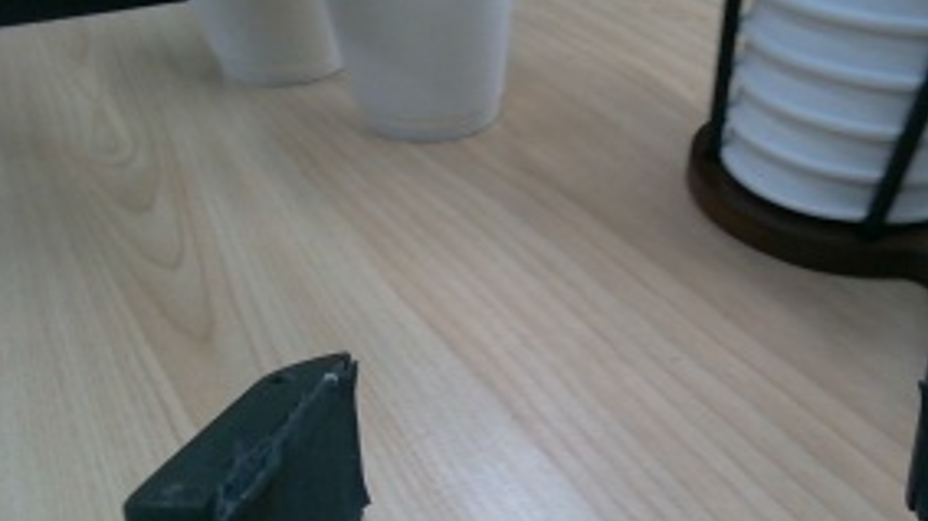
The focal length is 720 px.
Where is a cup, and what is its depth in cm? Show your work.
Position in the image: (421, 8)
Edges: (342, 49), (506, 49)
Apparent size = 506 − 342 = 164 px
Physical size ≈ 6.2 cm
Depth = focal length × physical size ÷ apparent size = 720 × 6.2 ÷ 164 = 27.2 cm
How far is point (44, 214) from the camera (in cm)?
24.4
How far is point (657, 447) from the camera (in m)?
0.18
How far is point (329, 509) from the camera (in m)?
0.08
